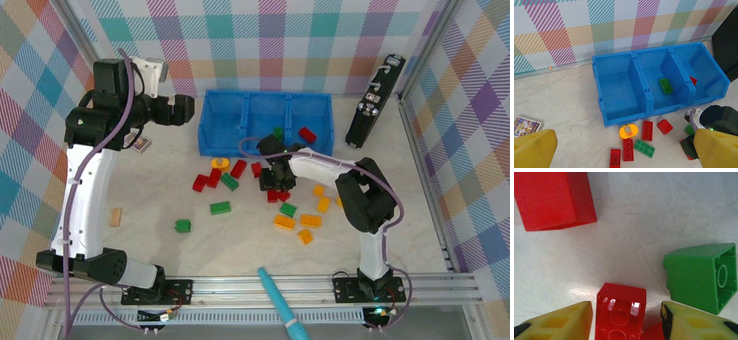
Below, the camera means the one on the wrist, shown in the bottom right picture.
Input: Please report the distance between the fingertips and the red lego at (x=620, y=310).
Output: 0.2 inches
